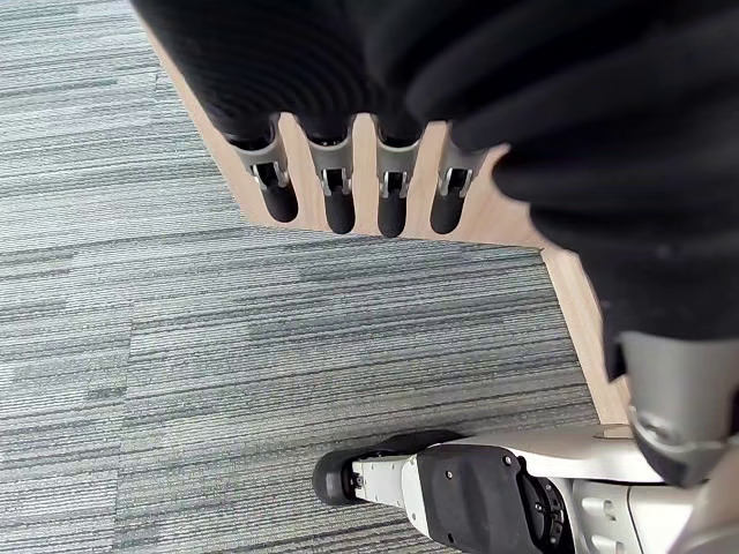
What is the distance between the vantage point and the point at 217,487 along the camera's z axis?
1.337ft

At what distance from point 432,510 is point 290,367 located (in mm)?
273

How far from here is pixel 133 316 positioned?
47.3cm

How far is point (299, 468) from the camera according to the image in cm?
42.0

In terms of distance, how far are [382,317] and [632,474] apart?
0.356 metres

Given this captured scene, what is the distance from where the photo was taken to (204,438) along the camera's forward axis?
42.6cm

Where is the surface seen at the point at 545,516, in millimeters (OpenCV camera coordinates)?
(85, 119, 181)

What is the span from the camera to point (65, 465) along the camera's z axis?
0.408 m

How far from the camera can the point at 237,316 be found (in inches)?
18.91

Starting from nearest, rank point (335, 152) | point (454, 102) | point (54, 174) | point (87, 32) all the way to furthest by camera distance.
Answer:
point (454, 102) → point (335, 152) → point (54, 174) → point (87, 32)

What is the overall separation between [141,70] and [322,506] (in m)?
0.785

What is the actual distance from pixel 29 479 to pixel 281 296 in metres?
0.358

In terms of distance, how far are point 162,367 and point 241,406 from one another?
0.387ft

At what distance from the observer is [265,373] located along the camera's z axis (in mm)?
456

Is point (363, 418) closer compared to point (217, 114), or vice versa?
point (217, 114)

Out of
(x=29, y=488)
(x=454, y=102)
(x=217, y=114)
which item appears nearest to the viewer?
(x=454, y=102)

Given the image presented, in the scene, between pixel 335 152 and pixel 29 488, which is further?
pixel 29 488

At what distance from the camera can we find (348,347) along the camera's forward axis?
473 millimetres

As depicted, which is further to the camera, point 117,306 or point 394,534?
point 117,306

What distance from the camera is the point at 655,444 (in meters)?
0.067

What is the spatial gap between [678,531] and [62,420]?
587 mm

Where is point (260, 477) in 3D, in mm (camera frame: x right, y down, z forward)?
(-143, 226, 414)

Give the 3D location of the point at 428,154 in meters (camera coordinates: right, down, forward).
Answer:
(0.043, -0.119, 0.314)
